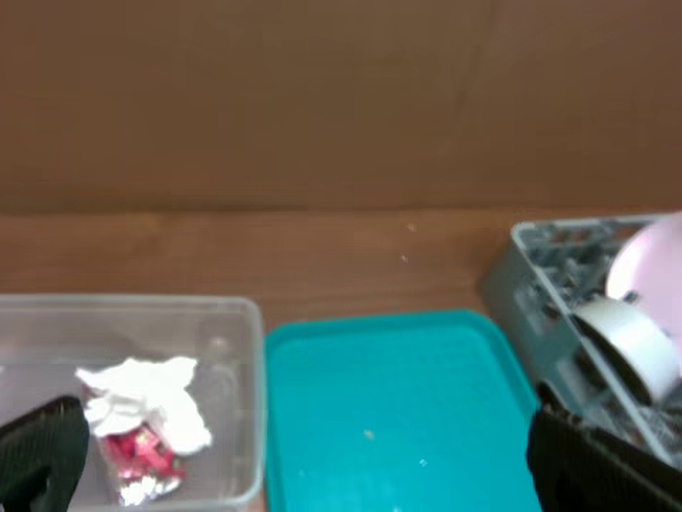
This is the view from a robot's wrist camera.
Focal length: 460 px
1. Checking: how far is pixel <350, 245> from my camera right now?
66 cm
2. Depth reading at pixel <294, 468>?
44 cm
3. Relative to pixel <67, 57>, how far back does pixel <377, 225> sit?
23 cm
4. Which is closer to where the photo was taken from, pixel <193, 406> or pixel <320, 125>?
pixel <193, 406>
